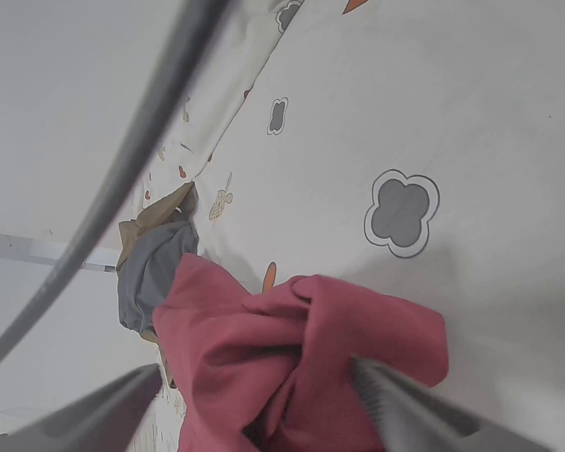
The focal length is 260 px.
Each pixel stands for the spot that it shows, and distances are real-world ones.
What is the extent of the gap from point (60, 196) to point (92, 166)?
1.470ft

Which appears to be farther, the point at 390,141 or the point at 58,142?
the point at 58,142

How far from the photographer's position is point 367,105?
6.33 inches

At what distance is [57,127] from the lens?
88.5cm

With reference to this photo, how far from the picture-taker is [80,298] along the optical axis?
2.54 m

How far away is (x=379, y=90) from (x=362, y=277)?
0.389ft

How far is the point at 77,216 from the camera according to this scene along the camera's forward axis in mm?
1484

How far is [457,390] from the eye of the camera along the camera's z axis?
3.40 inches

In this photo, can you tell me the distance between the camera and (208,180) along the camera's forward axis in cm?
51.3

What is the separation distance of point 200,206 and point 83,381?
2.84 meters

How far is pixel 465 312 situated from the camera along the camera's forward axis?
94 mm

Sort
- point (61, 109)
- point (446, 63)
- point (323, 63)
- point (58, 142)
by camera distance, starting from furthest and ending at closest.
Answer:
point (58, 142)
point (61, 109)
point (323, 63)
point (446, 63)

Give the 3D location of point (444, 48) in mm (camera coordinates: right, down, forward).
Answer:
(90, -96, 112)

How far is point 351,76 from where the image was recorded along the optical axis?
17.8 cm

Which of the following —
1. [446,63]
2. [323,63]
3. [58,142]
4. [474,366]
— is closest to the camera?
[474,366]

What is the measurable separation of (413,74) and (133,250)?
0.54m

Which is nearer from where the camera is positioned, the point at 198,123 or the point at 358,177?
the point at 358,177

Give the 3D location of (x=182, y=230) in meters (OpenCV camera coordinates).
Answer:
(-0.219, 0.008, 0.536)

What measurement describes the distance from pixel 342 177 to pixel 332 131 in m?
0.04

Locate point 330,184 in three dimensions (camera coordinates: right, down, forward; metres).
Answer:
(0.035, -0.030, 0.185)

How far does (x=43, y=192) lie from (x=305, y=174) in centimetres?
182.4

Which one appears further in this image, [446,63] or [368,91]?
[368,91]

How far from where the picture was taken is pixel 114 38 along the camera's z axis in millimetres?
651
